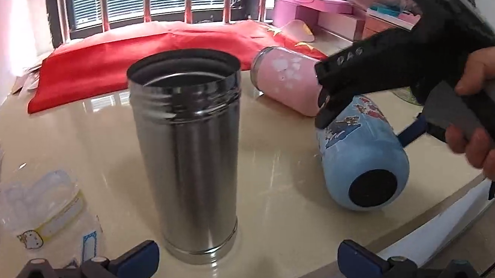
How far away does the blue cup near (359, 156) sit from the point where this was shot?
21.6 cm
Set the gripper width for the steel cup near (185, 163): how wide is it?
5.7 cm
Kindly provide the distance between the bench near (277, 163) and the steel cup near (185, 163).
17.7 cm
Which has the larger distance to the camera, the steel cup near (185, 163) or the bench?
The bench
